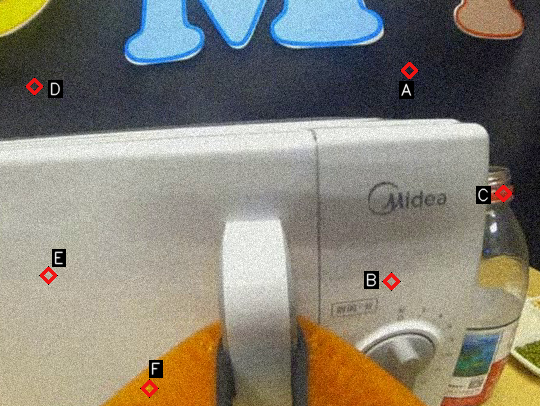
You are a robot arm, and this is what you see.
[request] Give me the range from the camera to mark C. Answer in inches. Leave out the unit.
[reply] 7.5
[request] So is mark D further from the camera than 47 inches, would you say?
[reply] No
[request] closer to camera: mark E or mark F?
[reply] mark F
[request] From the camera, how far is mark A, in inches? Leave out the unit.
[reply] 18.6
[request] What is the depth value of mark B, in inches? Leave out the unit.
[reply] 5.9
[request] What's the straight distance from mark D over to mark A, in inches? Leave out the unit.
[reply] 21.1
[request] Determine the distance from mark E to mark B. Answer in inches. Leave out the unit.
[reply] 5.5
